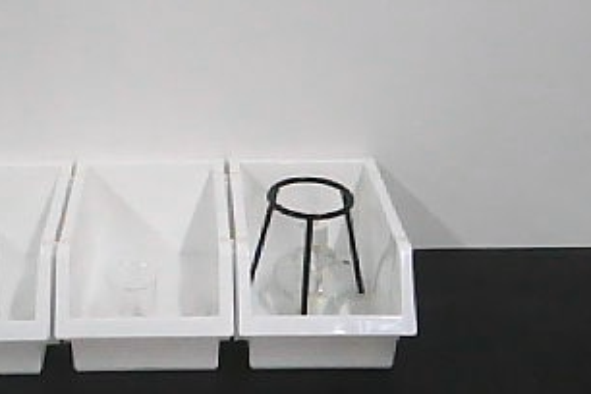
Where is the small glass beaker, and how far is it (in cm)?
(130, 284), 95.7 cm
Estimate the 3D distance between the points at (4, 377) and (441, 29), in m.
0.537
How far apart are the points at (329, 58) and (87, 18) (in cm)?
24.4
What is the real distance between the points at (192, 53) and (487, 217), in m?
0.372
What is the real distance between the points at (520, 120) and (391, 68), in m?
0.153
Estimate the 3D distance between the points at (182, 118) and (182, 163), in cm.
4.8
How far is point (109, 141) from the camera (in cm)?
99.4
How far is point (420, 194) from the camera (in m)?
1.021
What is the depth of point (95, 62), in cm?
95.6
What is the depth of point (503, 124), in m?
0.994
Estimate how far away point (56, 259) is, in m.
0.829
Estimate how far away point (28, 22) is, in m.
0.934
